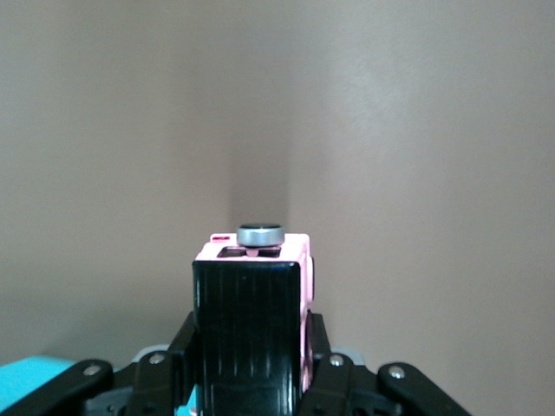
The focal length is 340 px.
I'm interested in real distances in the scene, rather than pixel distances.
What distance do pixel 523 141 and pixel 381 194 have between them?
0.11 metres

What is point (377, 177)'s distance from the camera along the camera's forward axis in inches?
10.32

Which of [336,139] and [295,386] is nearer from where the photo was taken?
[295,386]

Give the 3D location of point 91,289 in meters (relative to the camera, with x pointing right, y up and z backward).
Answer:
(-0.158, -0.068, -0.280)

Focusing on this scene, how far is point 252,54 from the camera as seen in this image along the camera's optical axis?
27.2cm

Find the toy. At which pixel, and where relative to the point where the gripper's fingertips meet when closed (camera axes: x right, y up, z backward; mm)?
[251,312], offset (0, 20, 35)

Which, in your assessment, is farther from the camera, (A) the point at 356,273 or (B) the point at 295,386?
(A) the point at 356,273

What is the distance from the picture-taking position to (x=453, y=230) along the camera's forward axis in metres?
0.26

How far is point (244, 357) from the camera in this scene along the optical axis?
0.13 m

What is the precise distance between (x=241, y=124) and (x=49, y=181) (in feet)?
0.56

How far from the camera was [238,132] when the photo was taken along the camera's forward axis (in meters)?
0.27

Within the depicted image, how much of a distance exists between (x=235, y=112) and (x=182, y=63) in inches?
2.41

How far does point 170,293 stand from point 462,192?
0.24 meters

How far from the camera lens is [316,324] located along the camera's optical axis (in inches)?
5.72

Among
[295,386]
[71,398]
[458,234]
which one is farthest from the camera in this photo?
[458,234]

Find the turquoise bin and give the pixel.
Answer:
(26, 381)

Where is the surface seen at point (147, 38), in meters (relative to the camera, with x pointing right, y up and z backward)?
(-0.111, 0.144, -0.279)

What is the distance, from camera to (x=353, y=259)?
0.26 m

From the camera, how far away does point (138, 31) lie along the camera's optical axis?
0.28m
